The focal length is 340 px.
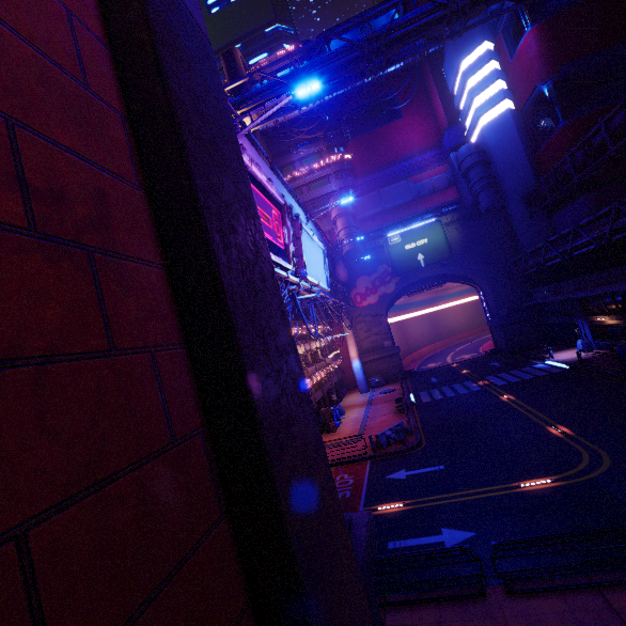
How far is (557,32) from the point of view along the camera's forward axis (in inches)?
1333

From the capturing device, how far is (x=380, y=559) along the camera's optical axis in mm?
9016

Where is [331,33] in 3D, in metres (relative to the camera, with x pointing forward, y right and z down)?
(21.90, 1.16, -17.50)

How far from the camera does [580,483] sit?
490 inches

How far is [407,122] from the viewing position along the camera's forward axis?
185ft

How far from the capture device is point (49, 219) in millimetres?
1407

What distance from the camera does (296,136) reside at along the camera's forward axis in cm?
5654

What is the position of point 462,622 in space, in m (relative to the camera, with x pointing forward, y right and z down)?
(7.96, 3.50, 7.28)

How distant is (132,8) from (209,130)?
0.80 m

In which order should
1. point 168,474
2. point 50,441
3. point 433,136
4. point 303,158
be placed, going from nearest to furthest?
point 50,441 < point 168,474 < point 433,136 < point 303,158

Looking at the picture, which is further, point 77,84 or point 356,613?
point 356,613

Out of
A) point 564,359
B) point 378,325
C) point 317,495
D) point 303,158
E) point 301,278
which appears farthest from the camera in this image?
point 303,158

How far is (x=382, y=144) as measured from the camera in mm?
57118

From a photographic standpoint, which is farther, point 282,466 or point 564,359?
point 564,359

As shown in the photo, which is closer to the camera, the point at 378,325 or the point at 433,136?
the point at 378,325

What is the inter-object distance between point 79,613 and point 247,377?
3.84 ft

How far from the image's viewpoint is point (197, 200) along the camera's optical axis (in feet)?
6.85

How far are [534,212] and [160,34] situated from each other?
150 feet

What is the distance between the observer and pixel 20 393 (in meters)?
1.09

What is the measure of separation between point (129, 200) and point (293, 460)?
1.93m

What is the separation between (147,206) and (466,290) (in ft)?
272

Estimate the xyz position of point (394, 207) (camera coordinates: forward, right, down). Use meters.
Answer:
(47.99, 11.29, -14.51)

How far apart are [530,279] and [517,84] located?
2151cm
